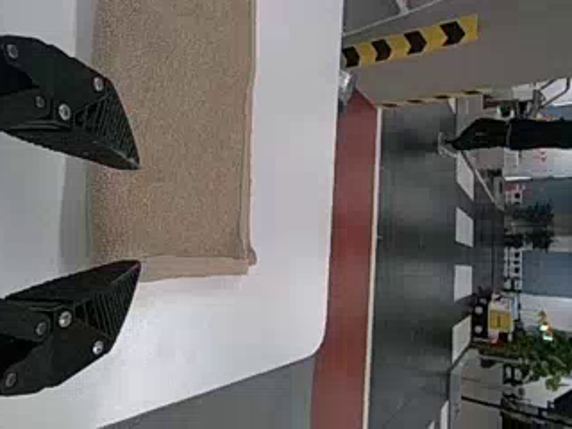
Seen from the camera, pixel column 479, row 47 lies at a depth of 7 ft.
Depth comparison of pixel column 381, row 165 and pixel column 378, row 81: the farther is pixel column 381, row 165.
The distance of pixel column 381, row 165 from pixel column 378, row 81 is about 3 ft.
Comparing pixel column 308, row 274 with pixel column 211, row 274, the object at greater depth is pixel column 308, row 274.
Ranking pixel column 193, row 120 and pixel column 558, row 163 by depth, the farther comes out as pixel column 558, row 163.
